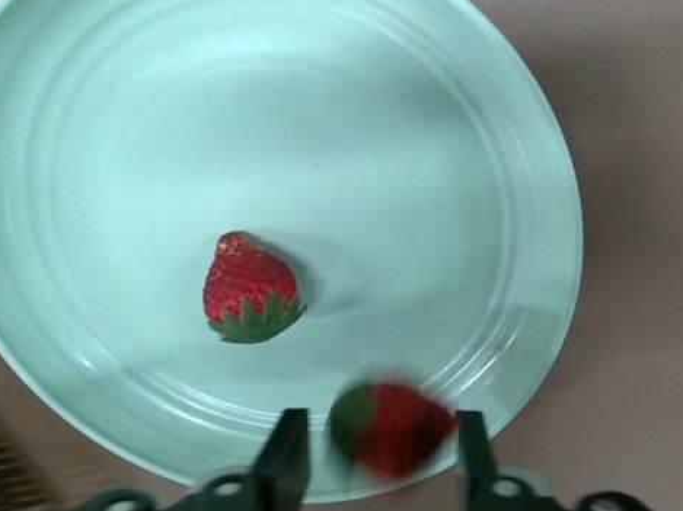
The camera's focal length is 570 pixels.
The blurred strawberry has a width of 1.2 inches.
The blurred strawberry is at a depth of 6.0 inches.
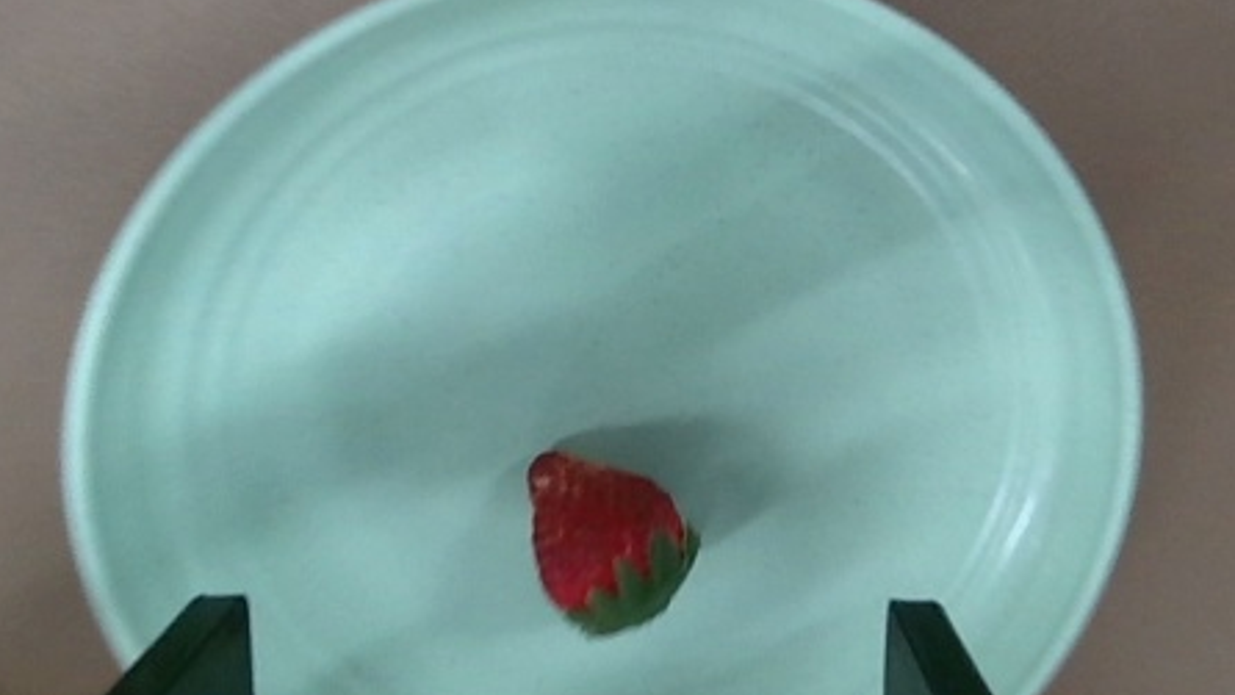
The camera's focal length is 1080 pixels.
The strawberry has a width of 1.2 inches.
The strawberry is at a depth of 7.9 inches.
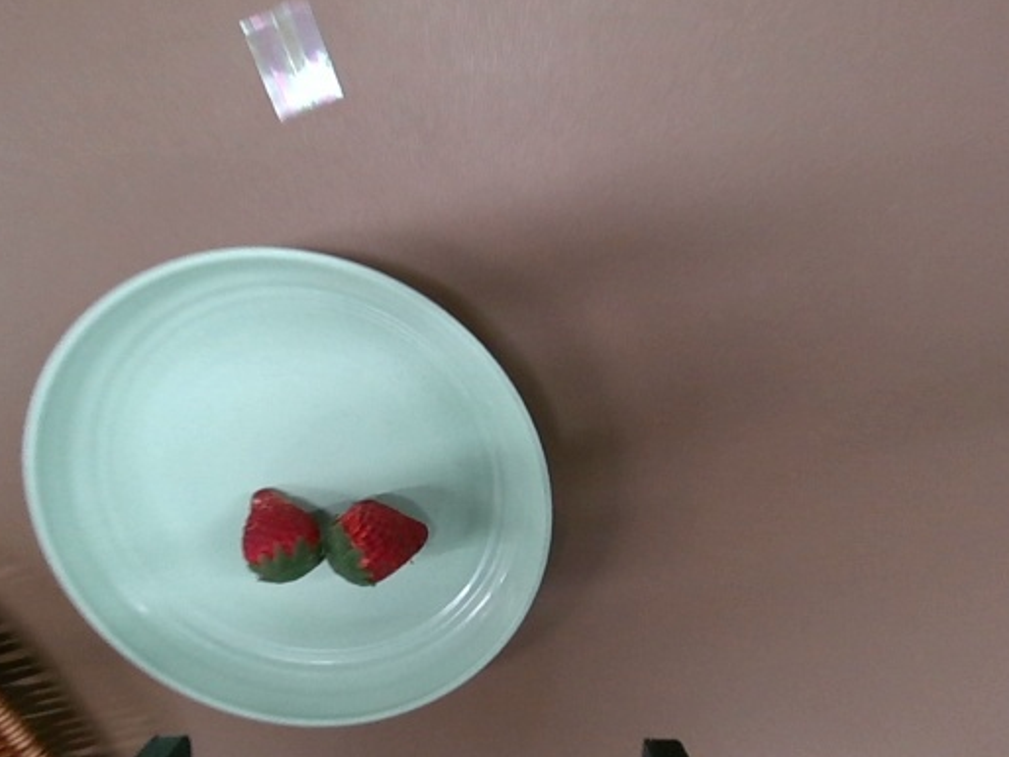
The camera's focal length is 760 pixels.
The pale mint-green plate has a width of 7.7 inches.
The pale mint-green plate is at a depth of 11.4 inches.
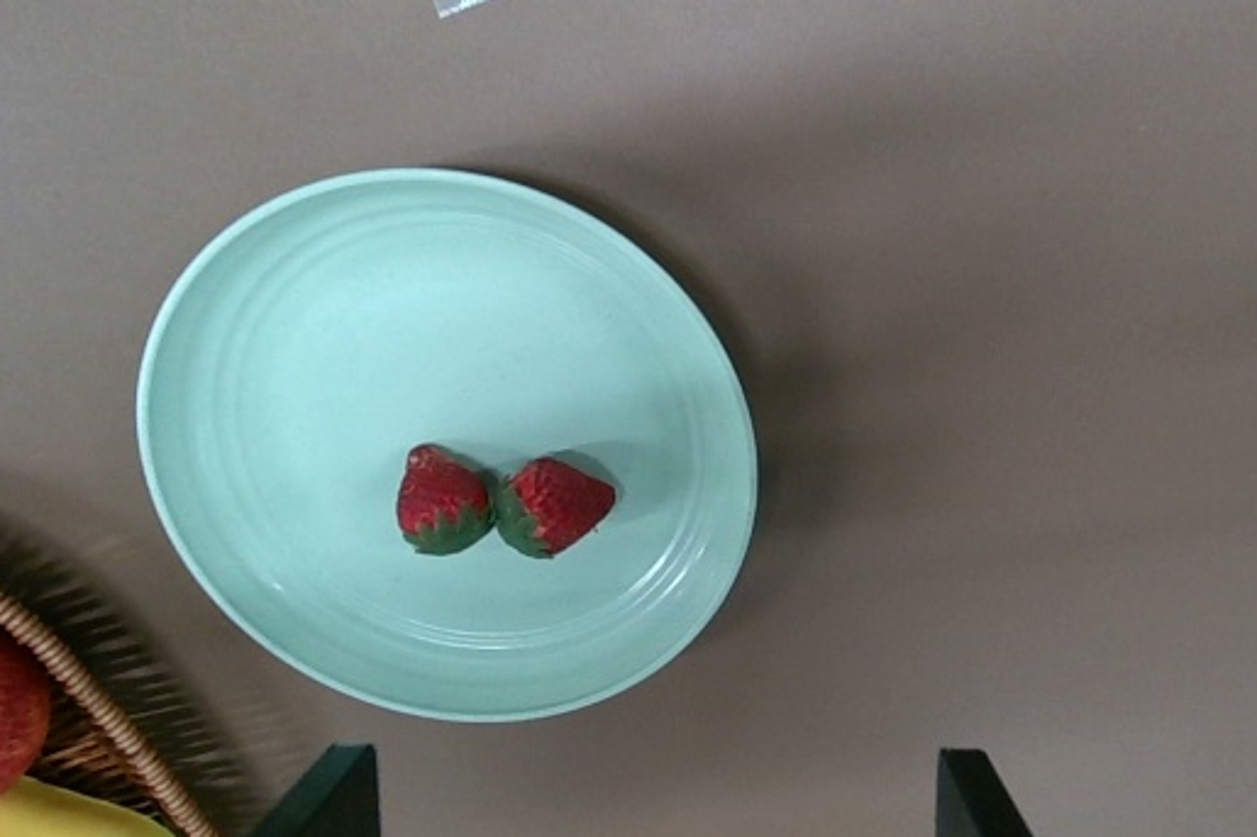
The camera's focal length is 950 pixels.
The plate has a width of 7.7 inches.
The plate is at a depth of 12.1 inches.
